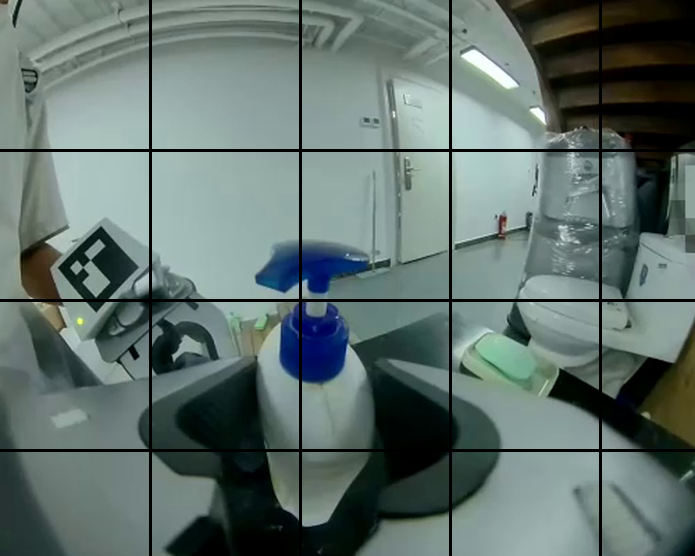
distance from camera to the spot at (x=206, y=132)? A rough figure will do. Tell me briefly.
Maybe 4 feet.

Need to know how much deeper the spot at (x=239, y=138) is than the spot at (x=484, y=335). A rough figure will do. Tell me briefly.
It's 3 feet deeper.

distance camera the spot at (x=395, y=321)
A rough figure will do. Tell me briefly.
Its depth is about 5 feet.

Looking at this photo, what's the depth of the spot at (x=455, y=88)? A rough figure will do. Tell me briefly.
6 feet.

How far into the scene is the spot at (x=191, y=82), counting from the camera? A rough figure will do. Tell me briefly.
The depth is 3 feet.

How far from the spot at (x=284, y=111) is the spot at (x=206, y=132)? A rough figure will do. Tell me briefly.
2 feet or so.

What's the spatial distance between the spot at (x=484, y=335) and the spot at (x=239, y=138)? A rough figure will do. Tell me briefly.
I get 6 feet.

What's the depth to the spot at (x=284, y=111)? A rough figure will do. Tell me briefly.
Its depth is about 4 feet.

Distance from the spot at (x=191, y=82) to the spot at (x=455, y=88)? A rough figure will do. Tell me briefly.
Straight line: 9 feet.

